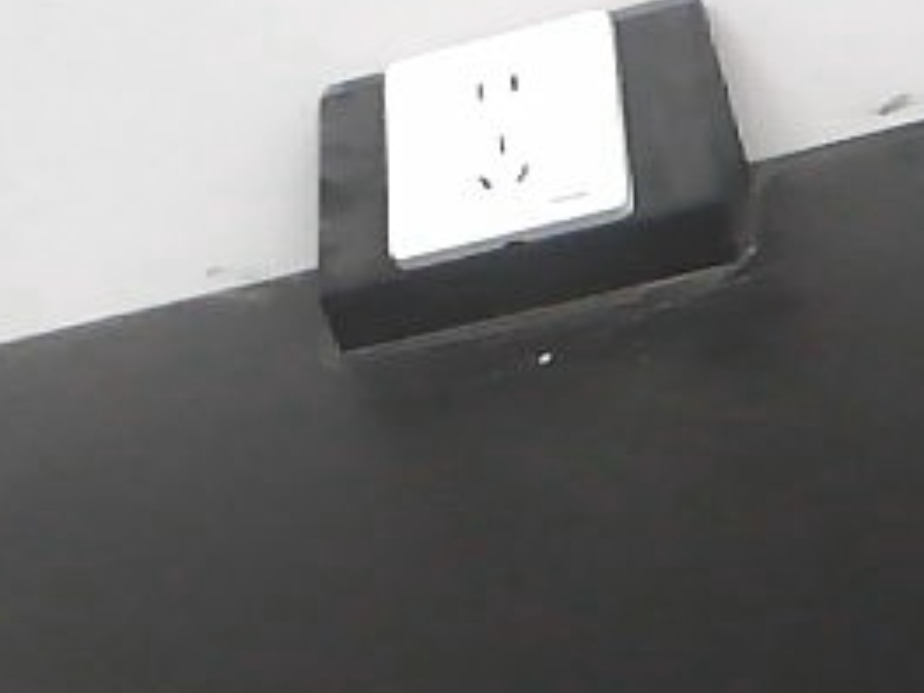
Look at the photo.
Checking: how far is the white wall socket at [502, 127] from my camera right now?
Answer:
Roughly 59.7 centimetres
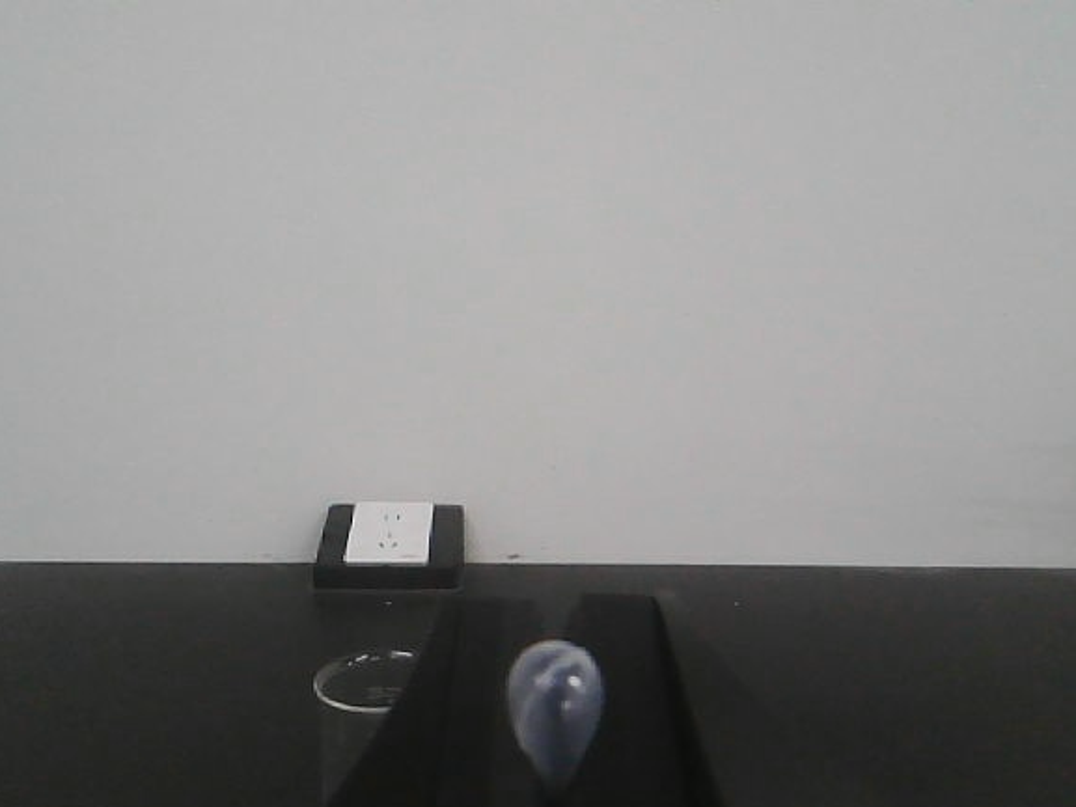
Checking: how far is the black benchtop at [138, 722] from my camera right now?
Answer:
Roughly 65.0 centimetres
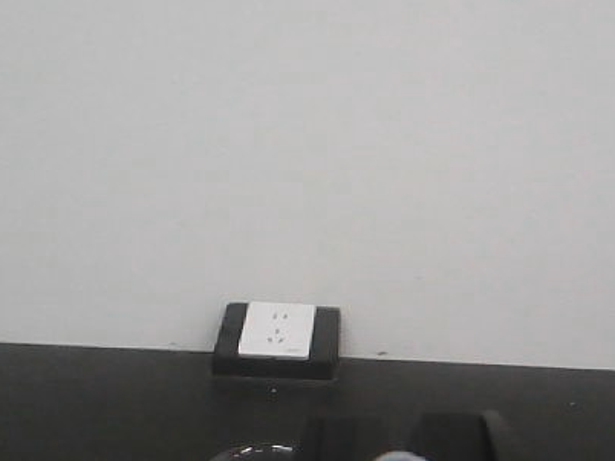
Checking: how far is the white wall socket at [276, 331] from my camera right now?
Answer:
Roughly 92.6 centimetres
